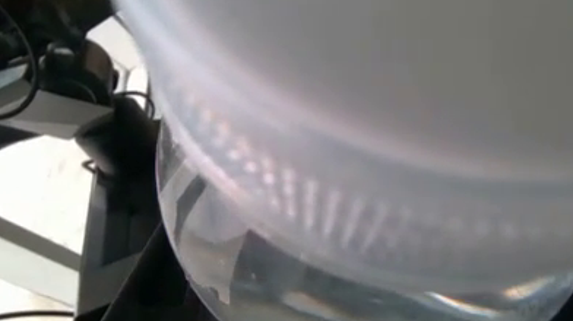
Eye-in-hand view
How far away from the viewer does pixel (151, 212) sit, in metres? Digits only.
0.525
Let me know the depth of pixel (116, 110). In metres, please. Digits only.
0.534
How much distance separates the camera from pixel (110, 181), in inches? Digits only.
22.1
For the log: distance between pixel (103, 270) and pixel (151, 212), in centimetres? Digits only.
7.7
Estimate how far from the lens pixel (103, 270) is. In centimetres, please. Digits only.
49.3
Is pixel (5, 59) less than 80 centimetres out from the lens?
yes
